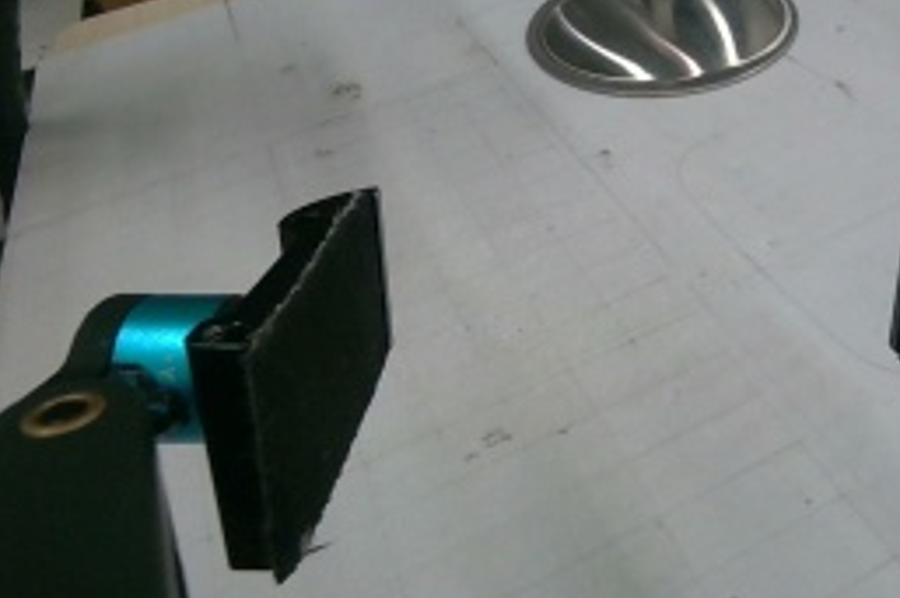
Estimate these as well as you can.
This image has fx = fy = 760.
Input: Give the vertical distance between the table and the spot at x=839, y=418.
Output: 0.0 in.
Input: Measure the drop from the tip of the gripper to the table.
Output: 5.0 in.
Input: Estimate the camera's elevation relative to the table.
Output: 8.1 in.
